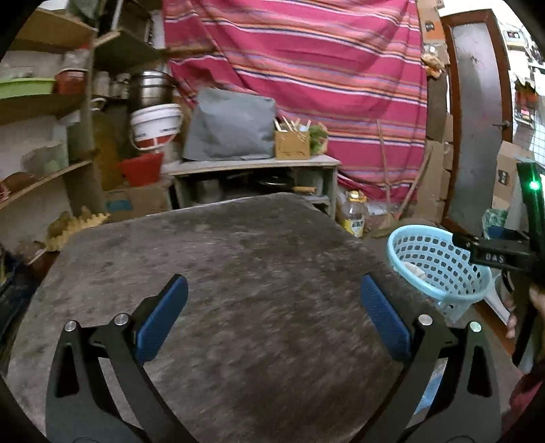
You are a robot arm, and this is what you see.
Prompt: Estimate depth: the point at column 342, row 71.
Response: The depth is 1055 millimeters.

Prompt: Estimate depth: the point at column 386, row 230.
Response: The depth is 1334 millimeters.

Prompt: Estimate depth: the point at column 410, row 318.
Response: The depth is 65 millimeters.

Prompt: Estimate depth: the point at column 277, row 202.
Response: The depth is 569 millimeters.

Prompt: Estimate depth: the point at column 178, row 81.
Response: The depth is 1001 millimeters.

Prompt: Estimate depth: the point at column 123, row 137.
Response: The depth is 925 millimeters.

